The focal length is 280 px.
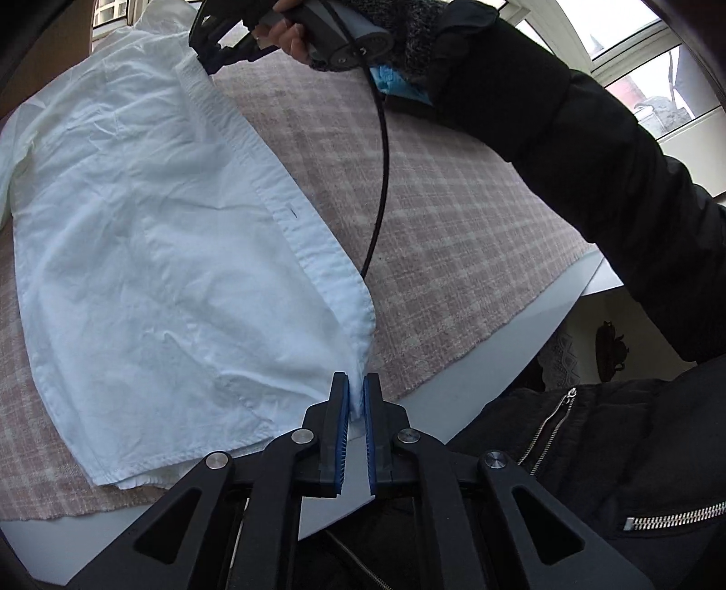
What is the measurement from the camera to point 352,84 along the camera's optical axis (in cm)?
29.7

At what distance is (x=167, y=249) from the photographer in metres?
0.149

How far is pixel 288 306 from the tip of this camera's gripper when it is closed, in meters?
0.070

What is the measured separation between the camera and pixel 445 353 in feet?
0.807

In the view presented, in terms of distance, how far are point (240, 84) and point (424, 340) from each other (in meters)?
0.341

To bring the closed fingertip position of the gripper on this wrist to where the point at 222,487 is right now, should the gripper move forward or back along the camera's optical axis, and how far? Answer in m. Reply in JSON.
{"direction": "back", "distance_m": 0.075}

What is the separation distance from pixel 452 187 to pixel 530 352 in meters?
0.239

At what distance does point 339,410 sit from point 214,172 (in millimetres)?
193

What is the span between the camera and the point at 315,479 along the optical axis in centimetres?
6.6

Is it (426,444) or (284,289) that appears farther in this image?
(284,289)

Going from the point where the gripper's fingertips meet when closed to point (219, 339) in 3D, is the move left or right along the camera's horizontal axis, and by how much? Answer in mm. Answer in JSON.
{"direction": "left", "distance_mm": 86}

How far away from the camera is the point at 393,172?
0.275 metres

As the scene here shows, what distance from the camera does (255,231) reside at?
0.181m

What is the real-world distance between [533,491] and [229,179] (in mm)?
247

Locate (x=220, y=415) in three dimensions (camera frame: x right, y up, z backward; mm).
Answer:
(-85, -66, -146)

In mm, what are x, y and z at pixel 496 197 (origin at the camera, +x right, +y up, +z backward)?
(211, 170, -368)

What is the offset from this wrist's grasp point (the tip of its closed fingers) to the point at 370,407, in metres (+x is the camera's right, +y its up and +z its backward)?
(0.004, -0.002, 0.032)

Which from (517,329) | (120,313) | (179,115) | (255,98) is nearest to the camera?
(120,313)

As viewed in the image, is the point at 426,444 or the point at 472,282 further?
the point at 472,282

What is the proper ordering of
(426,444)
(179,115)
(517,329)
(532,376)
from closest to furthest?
1. (426,444)
2. (179,115)
3. (517,329)
4. (532,376)

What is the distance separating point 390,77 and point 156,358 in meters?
0.389

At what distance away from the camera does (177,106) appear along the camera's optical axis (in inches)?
6.37

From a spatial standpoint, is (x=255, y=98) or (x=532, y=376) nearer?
(x=255, y=98)

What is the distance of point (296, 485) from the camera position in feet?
0.213

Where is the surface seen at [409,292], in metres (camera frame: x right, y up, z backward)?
(0.045, 0.014, -0.244)

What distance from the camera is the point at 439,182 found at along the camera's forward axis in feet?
1.007

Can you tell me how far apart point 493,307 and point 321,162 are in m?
0.242
